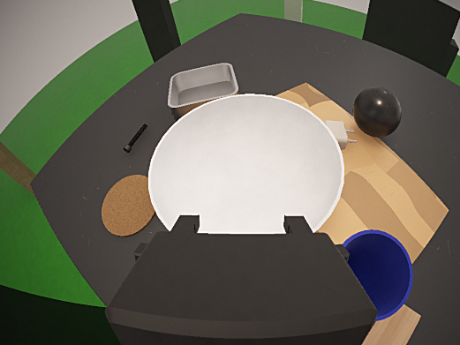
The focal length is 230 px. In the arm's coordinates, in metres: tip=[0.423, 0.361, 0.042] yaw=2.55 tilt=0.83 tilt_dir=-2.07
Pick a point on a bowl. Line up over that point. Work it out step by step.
Bowl: at (246, 167)
Going straight down, the gripper lands at: (247, 242)
Error right in the image ≈ -0.002 m
Error up in the image ≈ 0.103 m
Image right, in the arm's axes = (cos(yaw), sin(yaw)) = (cos(2.55), sin(2.55)) = (-0.830, 0.558)
Image up, in the arm's axes = (-sin(yaw), cos(yaw)) = (-0.558, -0.830)
Move = error right × image right + error up × image up = -0.002 × (-0.830, 0.558) + 0.103 × (-0.558, -0.830) = (-0.056, -0.087) m
Goal = tip + move = (0.423, 0.361) + (-0.056, -0.087) = (0.367, 0.274) m
Length of the move = √((-0.056)² + (-0.087)²) = 0.103 m
Lined up before moving (within 0.02 m)? 0.103 ≥ 0.02, so no
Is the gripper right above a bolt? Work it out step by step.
Bolt: at (135, 138)
Going straight down, the gripper lands at: (247, 242)
Error right in the image ≈ -0.181 m
Error up in the image ≈ 0.169 m
Image right, in the arm's axes = (cos(yaw), sin(yaw)) = (cos(2.55), sin(2.55)) = (-0.830, 0.558)
Image up, in the arm's axes = (-sin(yaw), cos(yaw)) = (-0.558, -0.830)
Move = error right × image right + error up × image up = -0.181 × (-0.830, 0.558) + 0.169 × (-0.558, -0.830) = (0.056, -0.241) m
Goal = tip + move = (0.423, 0.361) + (0.056, -0.241) = (0.479, 0.120) m
Length of the move = √(0.056² + (-0.241)²) = 0.247 m
Lined up (within 0.02 m)? 0.247 ≥ 0.02, so no
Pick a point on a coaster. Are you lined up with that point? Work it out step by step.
Coaster: at (128, 206)
Going straight down, the gripper lands at: (247, 242)
Error right in the image ≈ -0.159 m
Error up in the image ≈ 0.051 m
Image right, in the arm's axes = (cos(yaw), sin(yaw)) = (cos(2.55), sin(2.55)) = (-0.830, 0.558)
Image up, in the arm's axes = (-sin(yaw), cos(yaw)) = (-0.558, -0.830)
Move = error right × image right + error up × image up = -0.159 × (-0.830, 0.558) + 0.051 × (-0.558, -0.830) = (0.104, -0.131) m
Goal = tip + move = (0.423, 0.361) + (0.104, -0.131) = (0.527, 0.230) m
Length of the move = √(0.104² + (-0.131)²) = 0.167 m
Lined up (within 0.02 m)? 0.167 ≥ 0.02, so no
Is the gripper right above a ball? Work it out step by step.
Ball: at (377, 112)
Going straight down, the gripper lands at: (247, 242)
Error right in the image ≈ 0.172 m
Error up in the image ≈ 0.146 m
Image right, in the arm's axes = (cos(yaw), sin(yaw)) = (cos(2.55), sin(2.55)) = (-0.830, 0.558)
Image up, in the arm's axes = (-sin(yaw), cos(yaw)) = (-0.558, -0.830)
Move = error right × image right + error up × image up = 0.172 × (-0.830, 0.558) + 0.146 × (-0.558, -0.830) = (-0.224, -0.025) m
Goal = tip + move = (0.423, 0.361) + (-0.224, -0.025) = (0.199, 0.336) m
Length of the move = √((-0.224)² + (-0.025)²) = 0.225 m
Lined up (within 0.02 m)? 0.225 ≥ 0.02, so no
